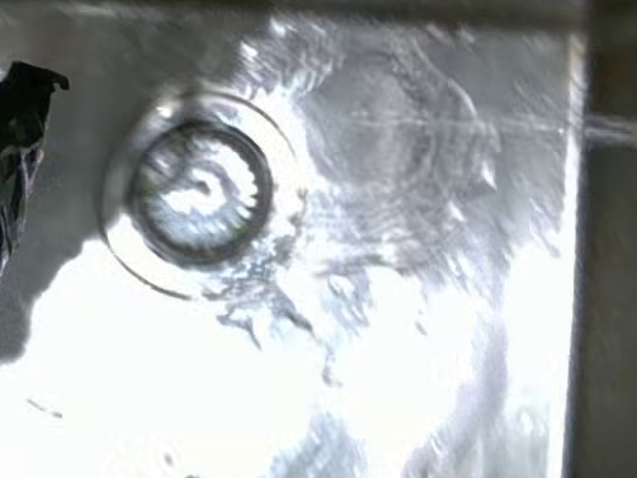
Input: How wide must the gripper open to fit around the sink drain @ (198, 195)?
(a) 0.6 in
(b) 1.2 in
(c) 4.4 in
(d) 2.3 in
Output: (c)
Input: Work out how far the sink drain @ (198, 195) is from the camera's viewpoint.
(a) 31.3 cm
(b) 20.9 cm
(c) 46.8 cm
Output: (c)
